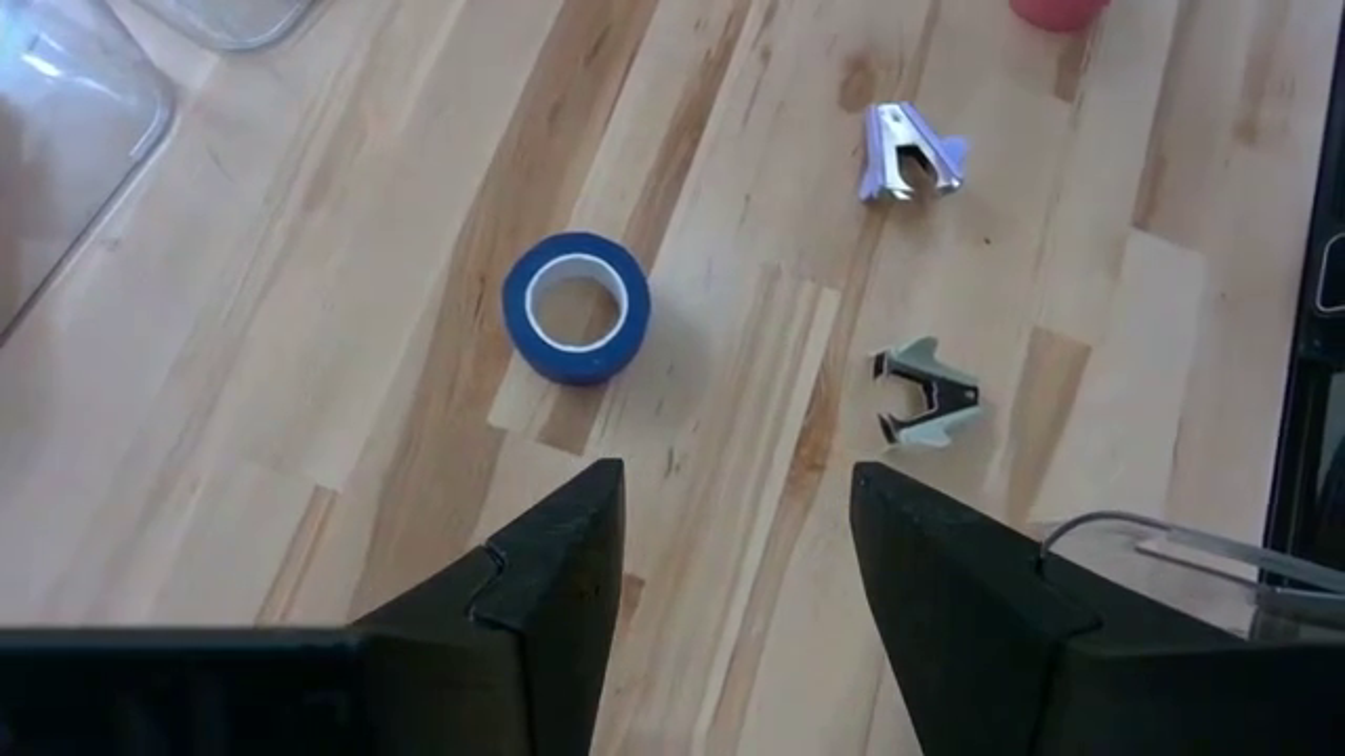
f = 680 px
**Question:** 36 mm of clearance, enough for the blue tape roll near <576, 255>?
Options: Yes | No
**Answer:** No

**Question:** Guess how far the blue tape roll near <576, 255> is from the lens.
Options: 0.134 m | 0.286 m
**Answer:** 0.286 m

